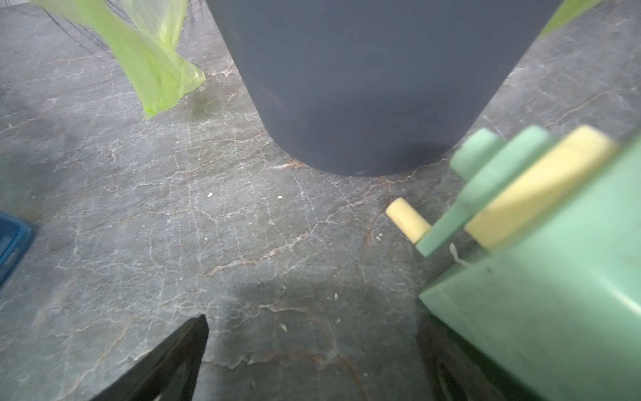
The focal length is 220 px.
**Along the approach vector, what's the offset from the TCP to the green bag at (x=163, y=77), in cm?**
7.2 cm

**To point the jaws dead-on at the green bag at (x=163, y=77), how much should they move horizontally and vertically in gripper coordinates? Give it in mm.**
left 82 mm, up 89 mm

